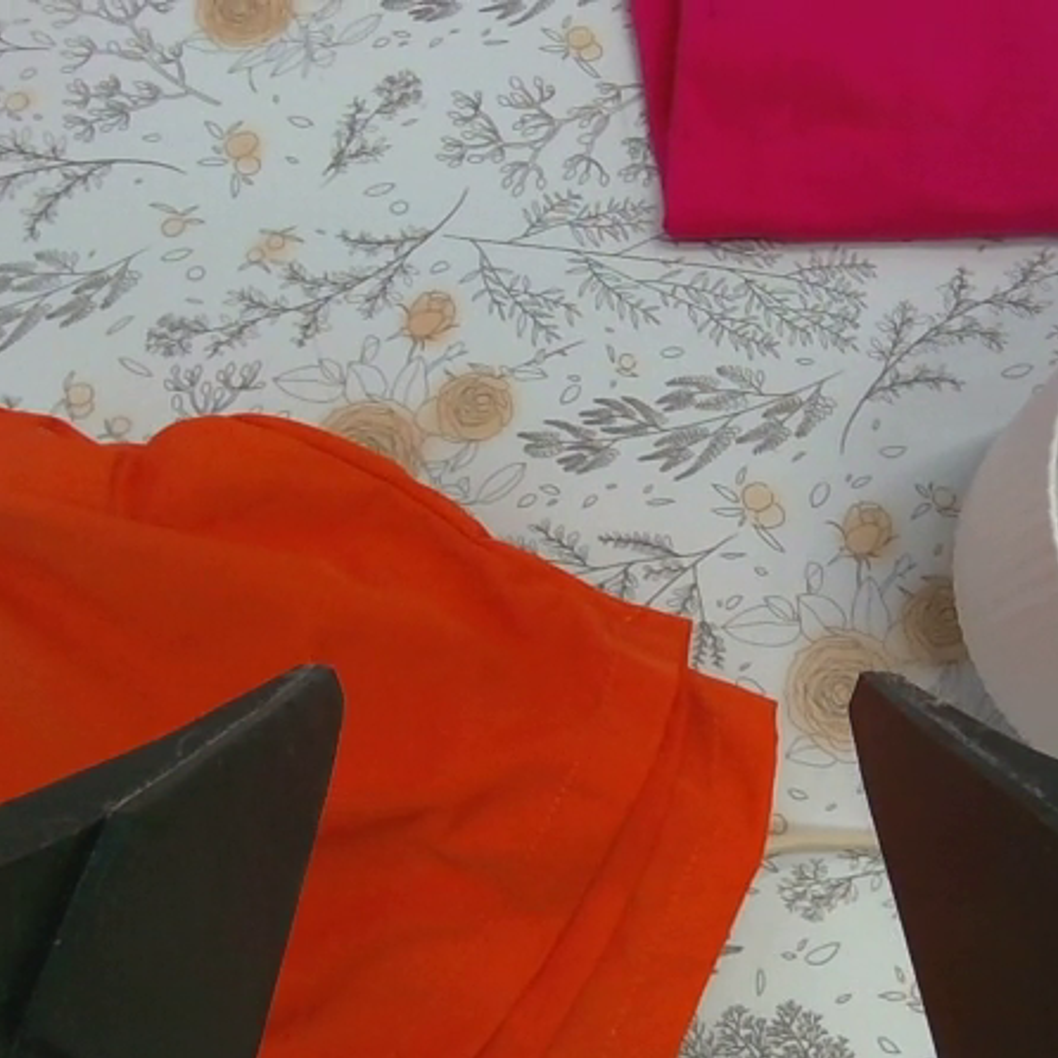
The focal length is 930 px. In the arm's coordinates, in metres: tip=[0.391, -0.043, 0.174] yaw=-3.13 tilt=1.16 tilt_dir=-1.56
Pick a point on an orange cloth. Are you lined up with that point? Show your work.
Orange cloth: at (539, 848)
Spot straight below the gripper: (597, 757)
Gap right in the image ≈ -0.015 m
Gap up in the image ≈ -0.024 m
Image right, in the arm's axes = (cos(yaw), sin(yaw)) = (cos(-3.13), sin(-3.13)) = (-1.000, -0.012)
Image up, in the arm's axes = (-sin(yaw), cos(yaw)) = (0.012, -1.000)
Move = gap right * image right + gap up * image up = -0.015 * (-1.000, -0.012) + (-0.024) * (0.012, -1.000) = (0.015, 0.024) m
New position = tip + move = (0.391, -0.043) + (0.015, 0.024) = (0.406, -0.019) m
Length of the move = sqrt(0.015^2 + 0.024^2) = 0.028 m
Lined up (within 0.02 m)? 0.028 >= 0.02, so no
